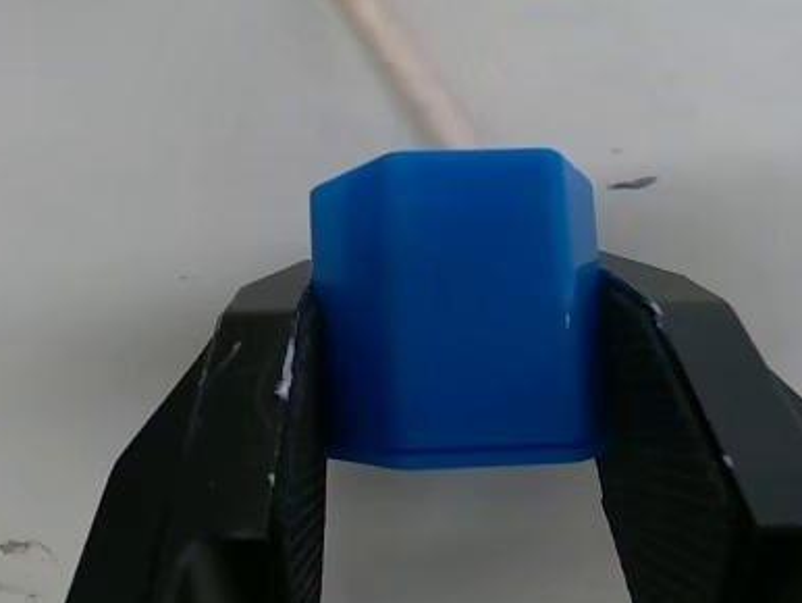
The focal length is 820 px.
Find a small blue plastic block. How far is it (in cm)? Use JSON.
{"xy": [453, 258], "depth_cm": 7.9}
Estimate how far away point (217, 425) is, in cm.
6.6
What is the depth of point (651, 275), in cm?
8.6
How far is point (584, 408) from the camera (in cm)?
7.9
